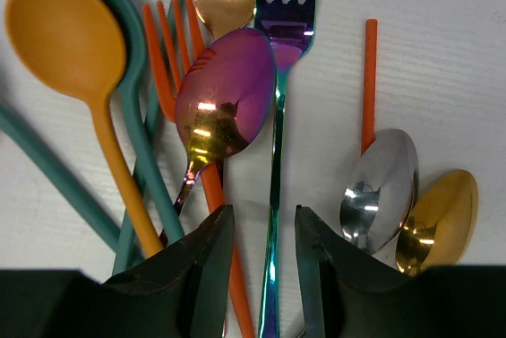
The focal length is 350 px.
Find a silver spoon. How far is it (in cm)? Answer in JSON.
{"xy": [380, 195], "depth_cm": 14.4}
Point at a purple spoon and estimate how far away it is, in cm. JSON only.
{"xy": [227, 89], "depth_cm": 13.0}
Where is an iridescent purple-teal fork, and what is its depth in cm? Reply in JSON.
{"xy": [287, 22], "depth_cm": 13.4}
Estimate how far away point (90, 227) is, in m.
0.169
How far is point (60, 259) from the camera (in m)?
0.175
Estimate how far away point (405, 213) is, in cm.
14.7
